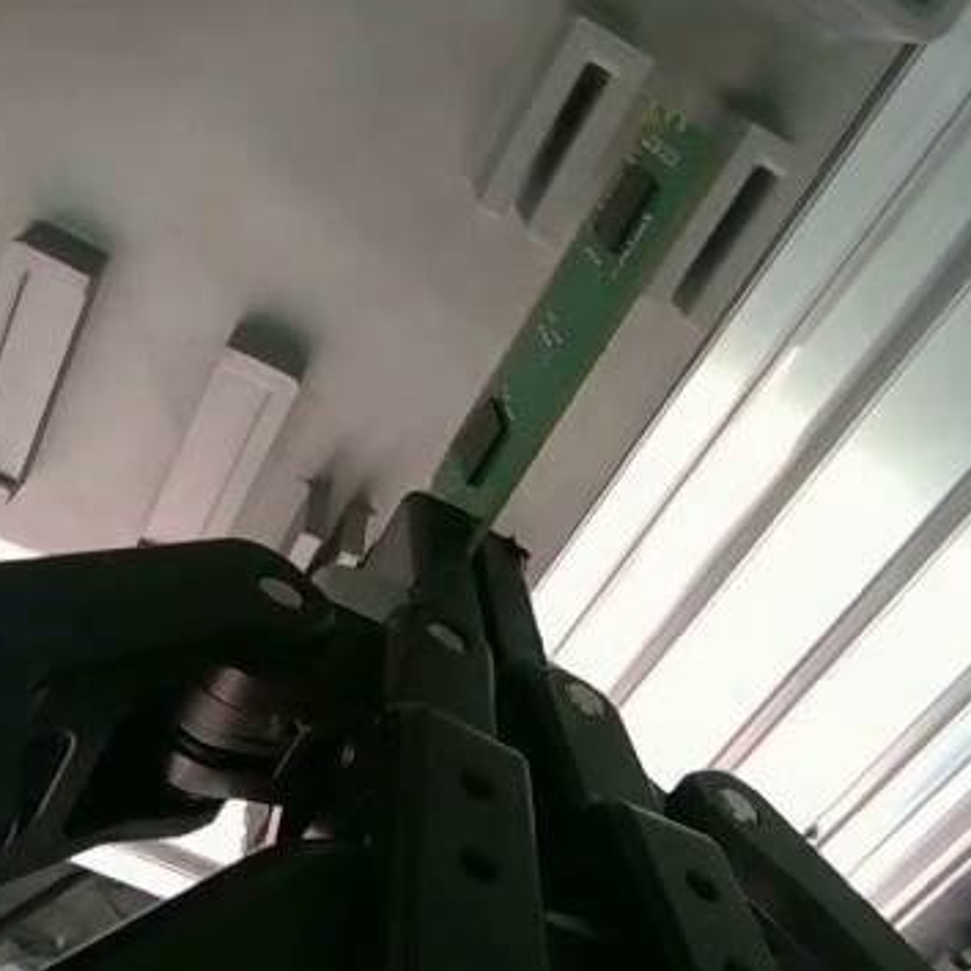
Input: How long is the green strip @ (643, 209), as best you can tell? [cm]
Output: 6.3
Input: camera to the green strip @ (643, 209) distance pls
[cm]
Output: 15.7
